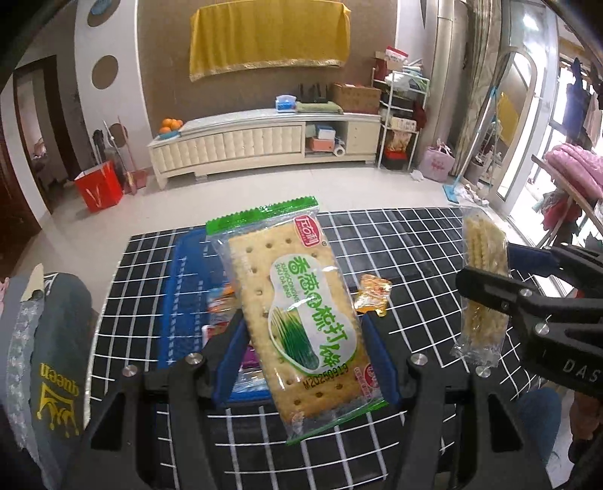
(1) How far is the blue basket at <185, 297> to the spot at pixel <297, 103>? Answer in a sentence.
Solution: The vector from the blue basket at <185, 297> to the spot at pixel <297, 103> has a length of 1.47 m.
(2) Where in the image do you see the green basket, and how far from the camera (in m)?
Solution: The camera can't see the green basket from here.
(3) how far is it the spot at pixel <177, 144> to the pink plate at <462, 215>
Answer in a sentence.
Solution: The camera can't see the pink plate from here.
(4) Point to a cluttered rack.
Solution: <399, 112>
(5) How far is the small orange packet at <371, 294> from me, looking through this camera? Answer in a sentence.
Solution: In camera coordinates, the small orange packet at <371, 294> has a depth of 0.38 m.
